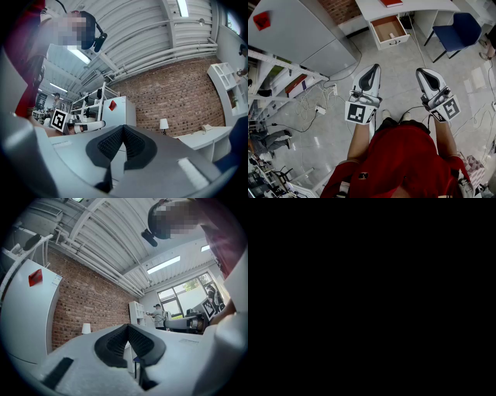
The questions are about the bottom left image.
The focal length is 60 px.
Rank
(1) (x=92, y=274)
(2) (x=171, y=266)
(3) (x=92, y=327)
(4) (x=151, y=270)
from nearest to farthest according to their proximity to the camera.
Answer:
(3) (x=92, y=327), (1) (x=92, y=274), (4) (x=151, y=270), (2) (x=171, y=266)

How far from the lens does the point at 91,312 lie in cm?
115.3

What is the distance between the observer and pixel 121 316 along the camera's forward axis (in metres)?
1.849

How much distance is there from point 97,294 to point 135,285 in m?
1.950

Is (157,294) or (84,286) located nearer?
(84,286)

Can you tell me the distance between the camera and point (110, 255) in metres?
1.524

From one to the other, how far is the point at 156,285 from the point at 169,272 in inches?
36.25

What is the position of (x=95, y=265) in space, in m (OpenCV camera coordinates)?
(-0.776, -0.825, 1.341)

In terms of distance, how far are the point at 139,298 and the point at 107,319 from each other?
2522 mm

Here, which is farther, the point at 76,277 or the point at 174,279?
the point at 174,279

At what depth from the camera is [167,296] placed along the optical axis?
8.967 feet

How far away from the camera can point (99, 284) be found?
1572 mm

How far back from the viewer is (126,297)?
2.486 m

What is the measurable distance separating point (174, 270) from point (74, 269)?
366.3 cm

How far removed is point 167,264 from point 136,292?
1742 millimetres

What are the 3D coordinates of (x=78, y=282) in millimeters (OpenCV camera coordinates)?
(-1049, -327, 1086)

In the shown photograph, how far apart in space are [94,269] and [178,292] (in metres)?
3.858

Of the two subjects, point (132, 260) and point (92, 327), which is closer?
point (92, 327)

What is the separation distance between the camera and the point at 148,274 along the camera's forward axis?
234.4 cm

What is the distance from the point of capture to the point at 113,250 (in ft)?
4.615

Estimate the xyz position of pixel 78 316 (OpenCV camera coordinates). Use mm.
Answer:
(-875, 371, 912)

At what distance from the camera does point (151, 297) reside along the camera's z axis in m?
3.041

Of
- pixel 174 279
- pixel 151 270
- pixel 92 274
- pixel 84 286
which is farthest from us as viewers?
pixel 174 279
